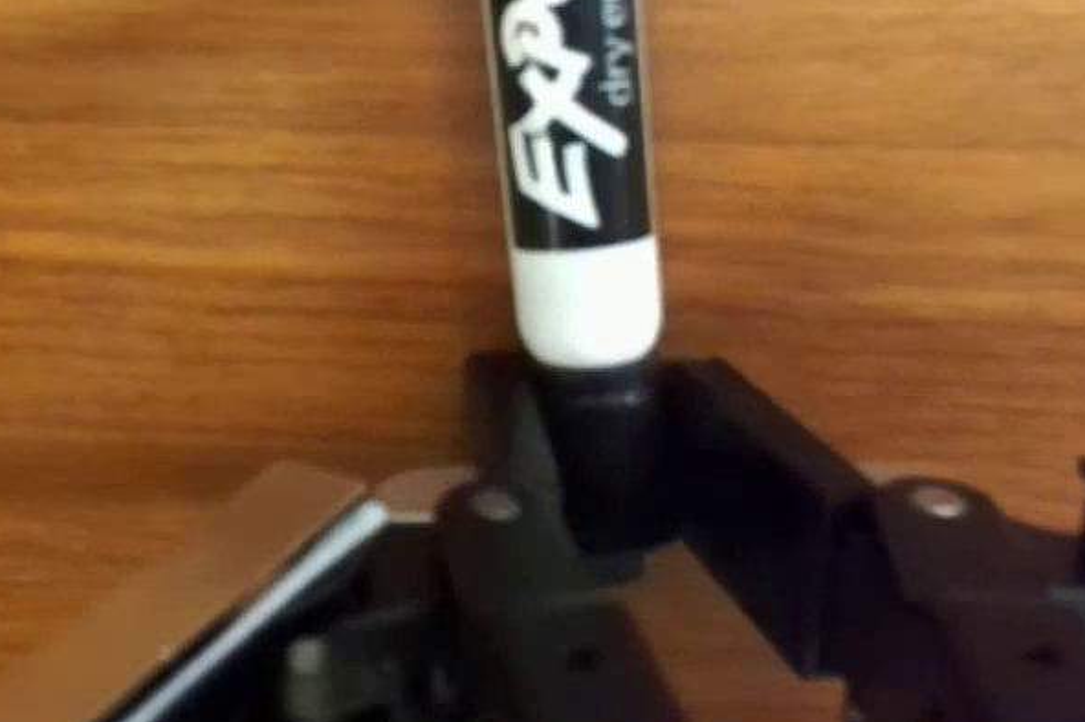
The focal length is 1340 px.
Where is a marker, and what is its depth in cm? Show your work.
Location: (574, 213)
Edges: (490, 69), (642, 57)
Size in the image = sqrt((642 - 490)**2 + (69 - 57)**2) = 152 px
Real size ~ 1.7 cm
Depth = focal length * real size / size in the image = 1340 * 1.7 / 152 = 15.0 cm
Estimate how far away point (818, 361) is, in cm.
17.8
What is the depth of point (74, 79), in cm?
17.5
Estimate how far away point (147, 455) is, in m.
0.186
